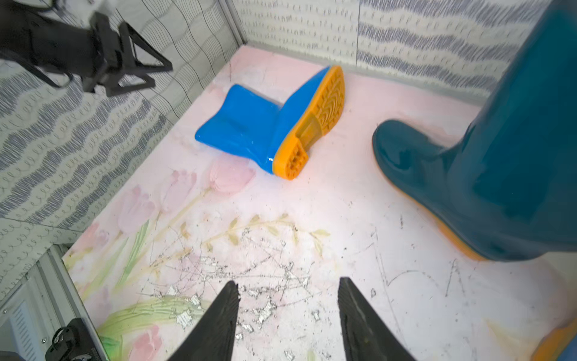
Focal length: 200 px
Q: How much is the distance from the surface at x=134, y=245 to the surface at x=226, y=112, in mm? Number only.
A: 341
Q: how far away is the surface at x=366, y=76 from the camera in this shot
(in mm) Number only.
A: 472
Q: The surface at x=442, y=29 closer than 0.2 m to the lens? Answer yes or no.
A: No
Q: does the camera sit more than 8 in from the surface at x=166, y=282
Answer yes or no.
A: Yes
